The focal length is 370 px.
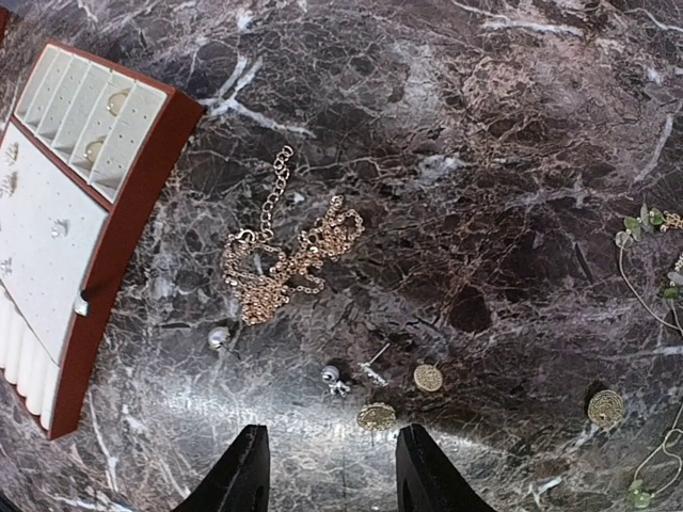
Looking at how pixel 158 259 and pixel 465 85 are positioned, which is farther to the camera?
pixel 158 259

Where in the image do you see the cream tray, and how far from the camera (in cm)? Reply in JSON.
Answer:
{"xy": [126, 224], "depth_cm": 14.9}

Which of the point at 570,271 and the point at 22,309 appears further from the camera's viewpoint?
the point at 22,309

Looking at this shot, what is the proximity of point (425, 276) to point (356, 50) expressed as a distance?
9.8 cm

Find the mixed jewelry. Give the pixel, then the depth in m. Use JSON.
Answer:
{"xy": [376, 417], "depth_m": 0.134}

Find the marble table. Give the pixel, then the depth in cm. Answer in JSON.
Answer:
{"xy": [512, 160], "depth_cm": 12.3}

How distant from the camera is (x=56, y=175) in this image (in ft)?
0.497

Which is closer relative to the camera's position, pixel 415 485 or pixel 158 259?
pixel 415 485

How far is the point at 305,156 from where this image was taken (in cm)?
14.2

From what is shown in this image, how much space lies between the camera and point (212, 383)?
0.497 ft

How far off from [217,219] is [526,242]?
12.5 centimetres

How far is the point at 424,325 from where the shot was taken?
0.428ft

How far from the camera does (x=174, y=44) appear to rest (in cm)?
16.2

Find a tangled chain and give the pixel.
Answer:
[280, 268]

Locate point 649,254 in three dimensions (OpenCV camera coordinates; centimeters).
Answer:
(12.8, -0.1, 10.8)

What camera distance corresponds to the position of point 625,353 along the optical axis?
11.0 centimetres

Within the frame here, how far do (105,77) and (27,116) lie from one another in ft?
0.266

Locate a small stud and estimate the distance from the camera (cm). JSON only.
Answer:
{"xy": [333, 376], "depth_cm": 13.3}

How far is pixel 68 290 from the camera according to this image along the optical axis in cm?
14.4

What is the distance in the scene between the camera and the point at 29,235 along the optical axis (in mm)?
157

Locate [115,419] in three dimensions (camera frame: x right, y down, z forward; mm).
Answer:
(-121, 92, 167)
